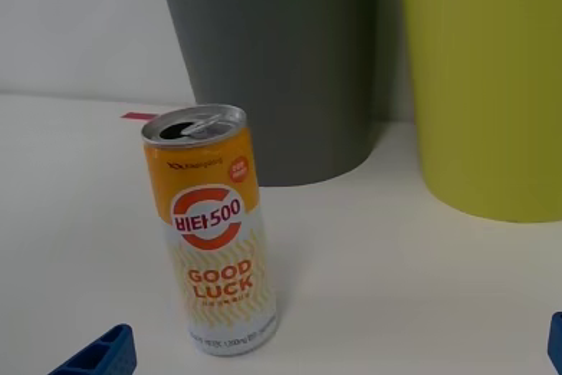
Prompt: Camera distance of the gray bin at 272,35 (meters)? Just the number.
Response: 0.427

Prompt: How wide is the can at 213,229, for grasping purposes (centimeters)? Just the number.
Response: 4.8

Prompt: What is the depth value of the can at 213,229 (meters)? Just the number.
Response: 0.277

